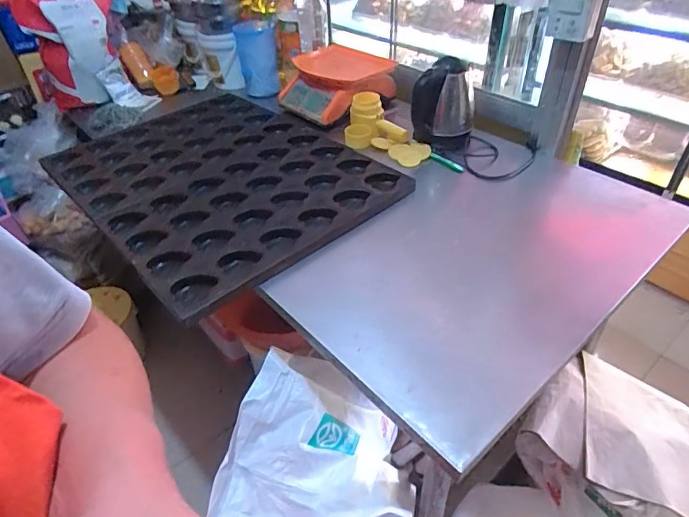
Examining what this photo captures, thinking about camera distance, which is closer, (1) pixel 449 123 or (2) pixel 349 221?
(2) pixel 349 221

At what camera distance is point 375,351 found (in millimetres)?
763

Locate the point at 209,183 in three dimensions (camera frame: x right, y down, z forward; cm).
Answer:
(-33.5, -18.7, 114.9)

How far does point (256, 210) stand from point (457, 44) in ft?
5.240

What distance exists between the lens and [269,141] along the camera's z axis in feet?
4.238

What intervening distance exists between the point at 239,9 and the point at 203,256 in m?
1.216

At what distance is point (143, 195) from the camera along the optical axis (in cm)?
113.6

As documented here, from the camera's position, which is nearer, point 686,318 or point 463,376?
point 463,376

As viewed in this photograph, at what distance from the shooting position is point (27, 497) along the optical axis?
0.740 ft

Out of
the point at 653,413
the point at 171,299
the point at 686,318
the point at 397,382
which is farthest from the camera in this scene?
the point at 686,318

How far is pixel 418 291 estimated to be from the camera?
2.936 ft

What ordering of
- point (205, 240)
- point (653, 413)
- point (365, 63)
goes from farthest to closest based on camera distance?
point (365, 63) → point (653, 413) → point (205, 240)

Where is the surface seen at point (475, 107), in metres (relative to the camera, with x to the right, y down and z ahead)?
(0.358, -0.413, 1.265)

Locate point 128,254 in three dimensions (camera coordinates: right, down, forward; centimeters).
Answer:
(-42.9, -0.9, 92.1)

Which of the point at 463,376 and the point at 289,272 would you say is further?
the point at 289,272

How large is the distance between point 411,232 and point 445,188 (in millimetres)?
175

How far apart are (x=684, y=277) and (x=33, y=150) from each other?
7.893 feet

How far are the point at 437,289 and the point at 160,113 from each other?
1091mm

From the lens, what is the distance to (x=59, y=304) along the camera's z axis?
1.000 feet

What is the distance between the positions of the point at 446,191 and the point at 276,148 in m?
0.468

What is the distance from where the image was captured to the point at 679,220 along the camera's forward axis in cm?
93.7

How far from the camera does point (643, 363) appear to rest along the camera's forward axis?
1.632 metres

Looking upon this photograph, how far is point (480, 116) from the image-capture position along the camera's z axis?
129.1 centimetres
